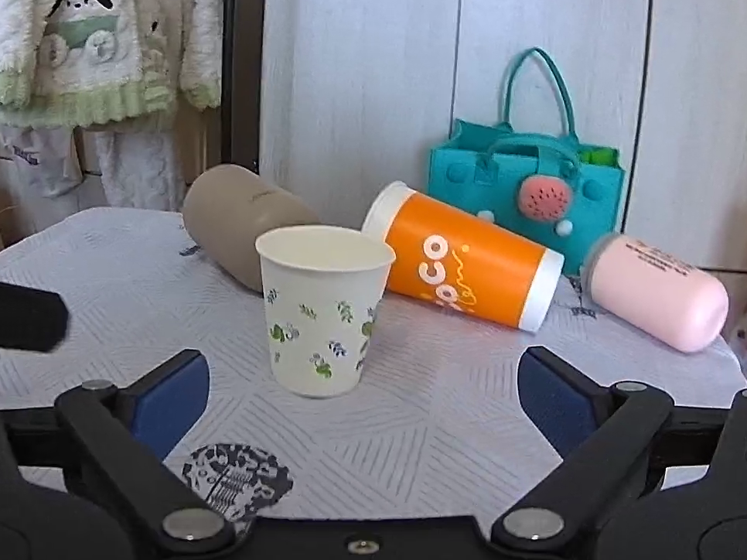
Considering only the image's vertical axis, the way the teal felt bag @ (476, 172) lies from the orange cup @ (459, 262) is up.
the teal felt bag @ (476, 172) is the destination; in depth from the camera, the orange cup @ (459, 262) goes farther
Horizontally in the image, the orange cup @ (459, 262) is, relative to the white paper cup @ (325, 276), to the right.
The translation of the teal felt bag @ (476, 172) that puts it where the white paper cup @ (325, 276) is, in camera coordinates, is 18.6 centimeters to the left, 10.5 centimeters down and 54.6 centimeters back.
